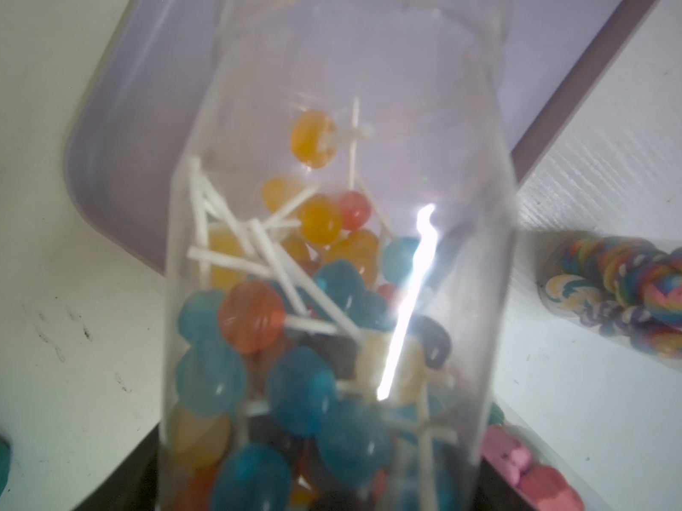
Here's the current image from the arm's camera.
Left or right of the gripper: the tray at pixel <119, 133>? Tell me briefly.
My answer: left.

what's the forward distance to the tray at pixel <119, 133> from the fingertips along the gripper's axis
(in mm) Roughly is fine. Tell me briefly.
About 118 millimetres.

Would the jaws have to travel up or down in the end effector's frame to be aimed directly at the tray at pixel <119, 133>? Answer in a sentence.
It's up in the gripper's frame.

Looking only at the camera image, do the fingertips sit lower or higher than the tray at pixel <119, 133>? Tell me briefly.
In the camera image, the fingertips appear lower than the tray at pixel <119, 133>.

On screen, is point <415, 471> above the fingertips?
No.

